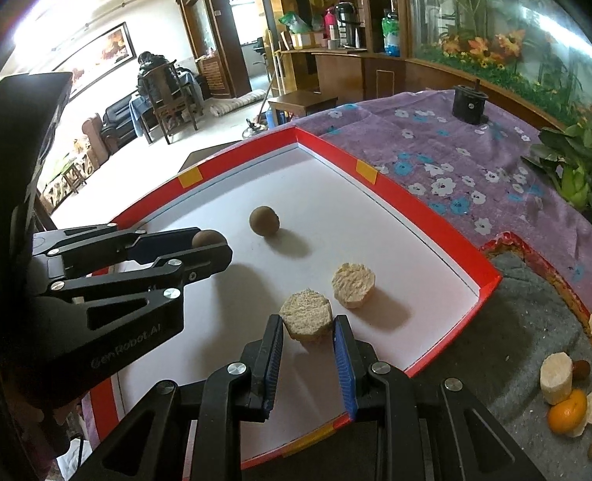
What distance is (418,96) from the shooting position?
0.365 meters

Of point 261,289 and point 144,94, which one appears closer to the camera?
point 261,289

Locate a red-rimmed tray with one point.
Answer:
(418, 219)

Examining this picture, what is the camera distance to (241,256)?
174 mm

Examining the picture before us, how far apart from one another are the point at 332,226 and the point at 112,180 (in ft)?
10.331

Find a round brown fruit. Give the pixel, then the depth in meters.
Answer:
(206, 238), 0.150 meters

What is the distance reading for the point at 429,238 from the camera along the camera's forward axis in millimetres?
153

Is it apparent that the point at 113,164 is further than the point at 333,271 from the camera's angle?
Yes

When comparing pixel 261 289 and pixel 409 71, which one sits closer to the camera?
pixel 261 289

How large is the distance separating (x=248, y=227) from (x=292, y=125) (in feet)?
0.623

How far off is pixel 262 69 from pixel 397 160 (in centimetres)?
461.1

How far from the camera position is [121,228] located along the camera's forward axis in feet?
0.737

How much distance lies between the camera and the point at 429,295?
0.427 feet

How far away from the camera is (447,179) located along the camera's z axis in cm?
20.6

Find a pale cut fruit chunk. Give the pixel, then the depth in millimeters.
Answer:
[306, 314], 114 millimeters

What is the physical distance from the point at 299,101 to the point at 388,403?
142.6cm

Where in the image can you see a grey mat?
(535, 316)

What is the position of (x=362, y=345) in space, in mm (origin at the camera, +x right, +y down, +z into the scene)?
(27, 42, 88)

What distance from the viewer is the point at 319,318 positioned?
0.111 metres

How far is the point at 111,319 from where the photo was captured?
0.217ft

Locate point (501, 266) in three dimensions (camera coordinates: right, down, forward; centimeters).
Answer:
(15.5, 1.5, 13.1)
